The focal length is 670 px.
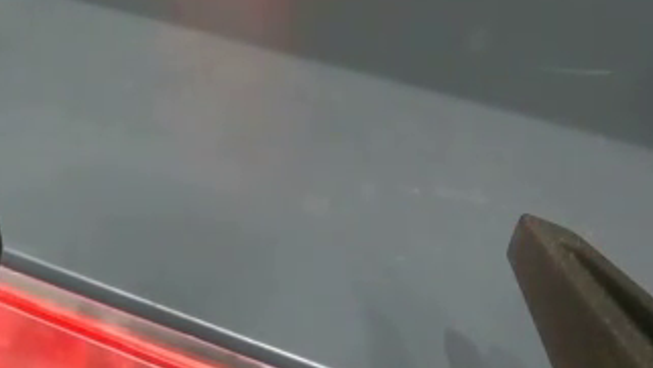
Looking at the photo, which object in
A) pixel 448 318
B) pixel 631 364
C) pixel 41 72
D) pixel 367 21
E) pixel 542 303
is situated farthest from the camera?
pixel 367 21

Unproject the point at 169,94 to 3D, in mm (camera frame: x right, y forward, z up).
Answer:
(-54, 227, 31)

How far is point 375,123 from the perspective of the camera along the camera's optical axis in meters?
0.229

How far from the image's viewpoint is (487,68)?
25.9 centimetres

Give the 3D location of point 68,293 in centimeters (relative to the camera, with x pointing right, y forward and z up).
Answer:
(-6.7, 16.4, -2.8)

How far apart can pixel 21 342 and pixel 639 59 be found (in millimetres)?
238

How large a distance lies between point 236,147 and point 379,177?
45mm

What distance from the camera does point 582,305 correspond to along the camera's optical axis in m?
0.106

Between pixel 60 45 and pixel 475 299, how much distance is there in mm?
168

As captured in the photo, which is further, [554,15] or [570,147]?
[554,15]

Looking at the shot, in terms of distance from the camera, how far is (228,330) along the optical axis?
0.164 m

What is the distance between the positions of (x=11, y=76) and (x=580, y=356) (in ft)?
0.653

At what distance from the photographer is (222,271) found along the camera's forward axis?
17.7 cm

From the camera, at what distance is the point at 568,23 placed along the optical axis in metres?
0.286

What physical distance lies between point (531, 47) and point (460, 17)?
29 mm

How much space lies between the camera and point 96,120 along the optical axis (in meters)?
0.213

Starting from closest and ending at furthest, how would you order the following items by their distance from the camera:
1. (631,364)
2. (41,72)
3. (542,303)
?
(631,364) → (542,303) → (41,72)

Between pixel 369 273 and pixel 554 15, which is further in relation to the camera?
pixel 554 15

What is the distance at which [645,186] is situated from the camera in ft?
0.737

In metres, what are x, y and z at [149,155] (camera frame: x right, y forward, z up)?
(-0.055, 0.205, 0.009)

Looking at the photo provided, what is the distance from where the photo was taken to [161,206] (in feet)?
0.625

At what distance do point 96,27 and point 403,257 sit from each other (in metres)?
0.147
